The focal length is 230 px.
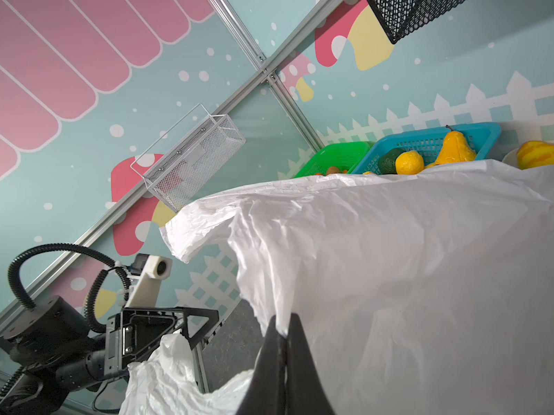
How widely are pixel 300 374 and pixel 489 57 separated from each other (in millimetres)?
525

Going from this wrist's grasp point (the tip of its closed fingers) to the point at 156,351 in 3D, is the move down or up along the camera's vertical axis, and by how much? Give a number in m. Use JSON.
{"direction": "down", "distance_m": 0.097}

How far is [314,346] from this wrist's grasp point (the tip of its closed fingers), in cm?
3.1

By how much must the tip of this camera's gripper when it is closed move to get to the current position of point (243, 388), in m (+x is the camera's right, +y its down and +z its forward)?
(-0.031, 0.095, 0.106)

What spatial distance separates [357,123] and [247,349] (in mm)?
639

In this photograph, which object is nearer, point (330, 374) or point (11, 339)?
point (330, 374)

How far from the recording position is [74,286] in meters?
0.624

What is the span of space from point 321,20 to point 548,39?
367mm

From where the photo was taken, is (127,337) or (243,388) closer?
(243,388)

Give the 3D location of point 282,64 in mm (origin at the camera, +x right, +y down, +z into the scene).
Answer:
(19, -416, 703)

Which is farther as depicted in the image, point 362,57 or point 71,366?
point 362,57

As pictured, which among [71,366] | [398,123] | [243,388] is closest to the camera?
[243,388]

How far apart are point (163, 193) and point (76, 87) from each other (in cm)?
33.5

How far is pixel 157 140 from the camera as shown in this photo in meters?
0.661

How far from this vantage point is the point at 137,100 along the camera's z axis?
63.3 cm

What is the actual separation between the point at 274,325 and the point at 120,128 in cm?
71.6

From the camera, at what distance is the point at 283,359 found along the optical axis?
7.2 cm

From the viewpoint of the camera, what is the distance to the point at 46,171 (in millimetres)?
576

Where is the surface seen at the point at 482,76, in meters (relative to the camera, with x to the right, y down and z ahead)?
(0.358, -0.213, 0.380)

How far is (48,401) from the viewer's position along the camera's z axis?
301 mm

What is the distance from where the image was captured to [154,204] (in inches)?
26.67

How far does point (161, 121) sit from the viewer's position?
66.1 cm

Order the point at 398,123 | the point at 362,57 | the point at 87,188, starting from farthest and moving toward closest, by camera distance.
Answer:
the point at 87,188
the point at 398,123
the point at 362,57

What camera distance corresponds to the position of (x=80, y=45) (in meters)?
0.571

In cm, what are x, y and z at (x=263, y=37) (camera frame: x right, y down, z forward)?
(-3.9, -47.4, 67.8)

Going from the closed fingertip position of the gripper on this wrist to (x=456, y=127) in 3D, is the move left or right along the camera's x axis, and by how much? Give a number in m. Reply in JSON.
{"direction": "right", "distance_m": 0.342}

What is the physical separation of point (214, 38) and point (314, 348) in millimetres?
816
